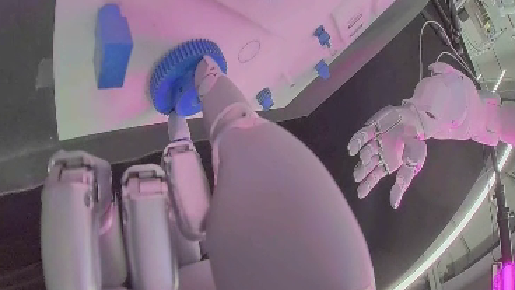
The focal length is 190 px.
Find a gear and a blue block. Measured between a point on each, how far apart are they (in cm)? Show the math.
Gear: at (184, 77), depth: about 11.8 cm
Blue block: at (112, 42), depth: about 5.7 cm
Offset across the image: about 1.3 cm
Depth offset = 11.8 - 5.7 = 6.1 cm
Straight-line distance = sqrt(offset across the image^2 + depth offset^2) = sqrt(1.3^2 + 6.1^2) = 6.2 cm
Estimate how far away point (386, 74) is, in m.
0.588
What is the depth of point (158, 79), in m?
0.110
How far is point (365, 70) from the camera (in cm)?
63.4
